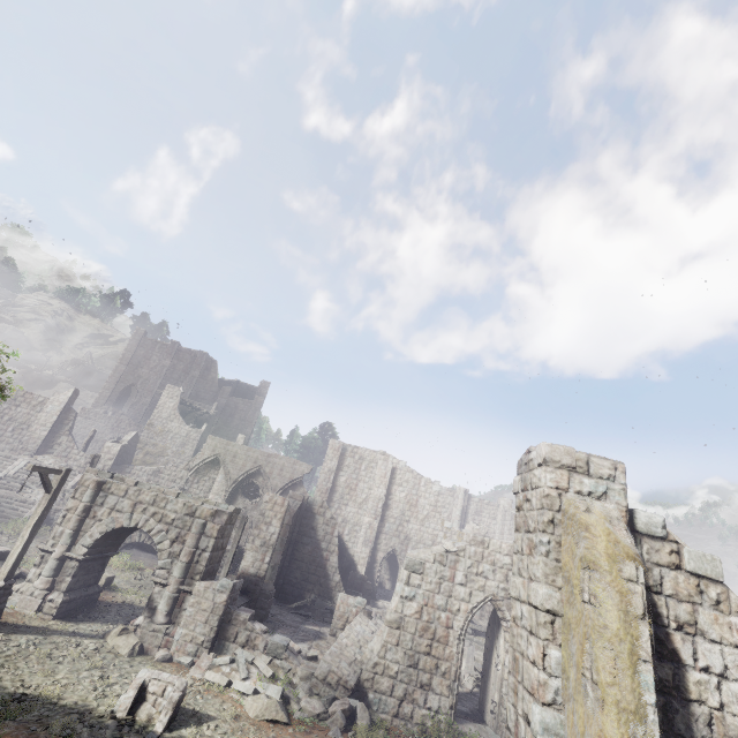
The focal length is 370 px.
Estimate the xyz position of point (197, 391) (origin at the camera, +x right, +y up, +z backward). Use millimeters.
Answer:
(-25233, -3313, -54375)

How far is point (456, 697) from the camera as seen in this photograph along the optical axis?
12.4 m

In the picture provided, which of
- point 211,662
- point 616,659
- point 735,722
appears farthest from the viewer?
point 211,662

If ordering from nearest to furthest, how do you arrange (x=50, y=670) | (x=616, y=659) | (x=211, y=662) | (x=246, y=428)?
(x=616, y=659) < (x=50, y=670) < (x=211, y=662) < (x=246, y=428)

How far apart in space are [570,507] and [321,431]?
74163mm

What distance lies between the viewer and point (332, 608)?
68.5 ft

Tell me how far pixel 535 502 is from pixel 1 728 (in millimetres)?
11611

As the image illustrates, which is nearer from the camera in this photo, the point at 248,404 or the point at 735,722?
the point at 735,722

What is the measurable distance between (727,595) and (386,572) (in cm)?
3881

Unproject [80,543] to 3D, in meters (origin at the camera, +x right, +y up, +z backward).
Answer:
(-10.93, -6.61, -13.96)

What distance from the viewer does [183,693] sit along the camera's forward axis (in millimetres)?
9352

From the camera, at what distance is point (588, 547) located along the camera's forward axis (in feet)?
16.6

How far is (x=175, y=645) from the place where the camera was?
12766mm

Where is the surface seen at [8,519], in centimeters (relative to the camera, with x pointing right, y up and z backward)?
(-2165, -904, -2217)

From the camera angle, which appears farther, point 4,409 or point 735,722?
point 4,409

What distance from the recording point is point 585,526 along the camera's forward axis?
534cm

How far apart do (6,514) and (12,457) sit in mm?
6712

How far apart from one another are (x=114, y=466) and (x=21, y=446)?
6896 mm

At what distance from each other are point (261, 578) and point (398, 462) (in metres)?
19.1

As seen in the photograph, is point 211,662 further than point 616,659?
Yes

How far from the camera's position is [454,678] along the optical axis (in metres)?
12.5

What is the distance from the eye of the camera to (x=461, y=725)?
482 inches

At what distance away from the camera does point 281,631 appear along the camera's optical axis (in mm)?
16703
